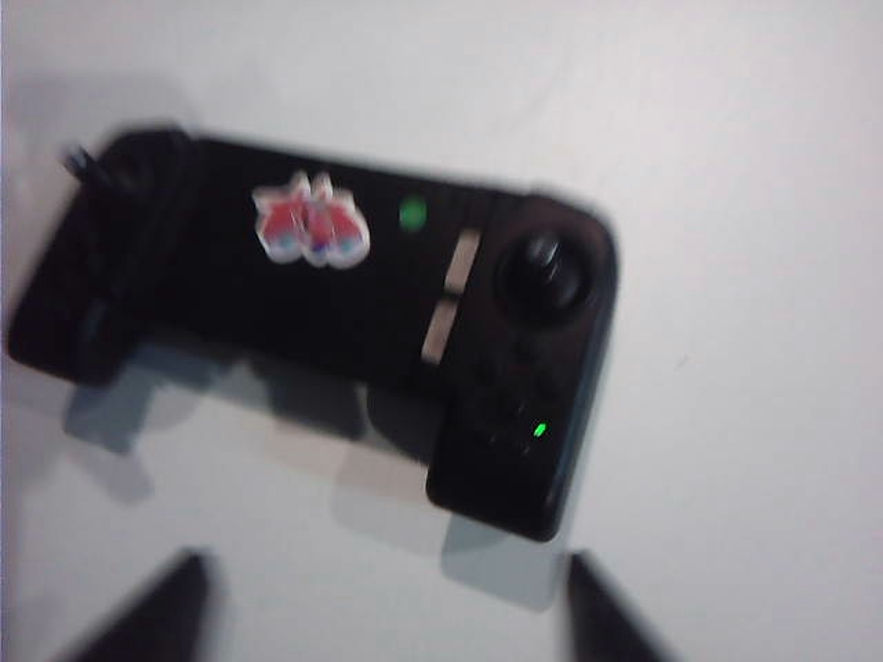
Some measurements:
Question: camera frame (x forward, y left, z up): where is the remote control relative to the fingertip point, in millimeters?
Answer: (110, -13, 48)

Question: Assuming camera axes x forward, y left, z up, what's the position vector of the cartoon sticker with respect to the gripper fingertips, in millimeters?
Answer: (134, 41, 76)

